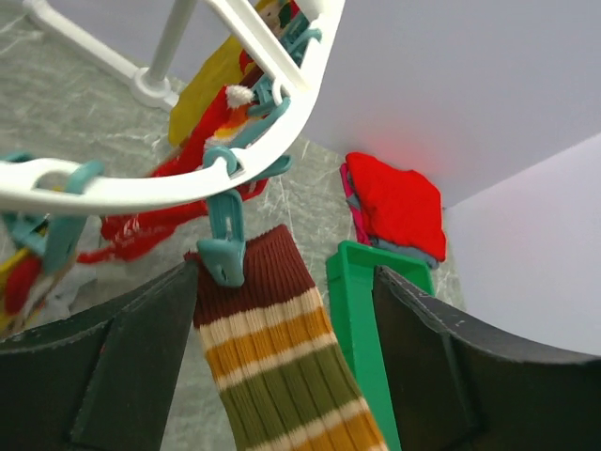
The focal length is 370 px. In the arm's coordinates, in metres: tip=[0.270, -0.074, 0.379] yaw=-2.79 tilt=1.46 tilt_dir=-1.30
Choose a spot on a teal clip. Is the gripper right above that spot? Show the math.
Teal clip: pixel (222, 253)
Spot straight below the gripper: (217, 311)
Error right in the image ≈ -0.018 m
Error up in the image ≈ 0.012 m
Image right, in the arm's axes = (cos(yaw), sin(yaw)) = (cos(-2.79), sin(-2.79)) = (-0.939, -0.344)
Image up, in the arm's axes = (-sin(yaw), cos(yaw)) = (0.344, -0.939)
Move = error right × image right + error up × image up = -0.018 × (-0.939, -0.344) + 0.012 × (0.344, -0.939) = (0.021, -0.005) m
Goal = tip + move = (0.270, -0.074) + (0.021, -0.005) = (0.291, -0.079) m
Distance to move = √(0.021² + (-0.005)²) = 0.022 m
Lined up (within 0.02 m)? 0.022 ≥ 0.02, so no
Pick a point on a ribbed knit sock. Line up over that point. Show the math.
Ribbed knit sock: pixel (288, 390)
Spot straight below the gripper: (217, 311)
Error right in the image ≈ 0.041 m
Error up in the image ≈ -0.035 m
Image right, in the arm's axes = (cos(yaw), sin(yaw)) = (cos(-2.79), sin(-2.79)) = (-0.939, -0.344)
Image up, in the arm's axes = (-sin(yaw), cos(yaw)) = (0.344, -0.939)
Move = error right × image right + error up × image up = 0.041 × (-0.939, -0.344) + (-0.035) × (0.344, -0.939) = (-0.051, 0.019) m
Goal = tip + move = (0.270, -0.074) + (-0.051, 0.019) = (0.219, -0.055) m
Distance to move = √((-0.051)² + 0.019²) = 0.054 m
Lined up to begin with (within 0.02 m)? 0.054 ≥ 0.02, so no
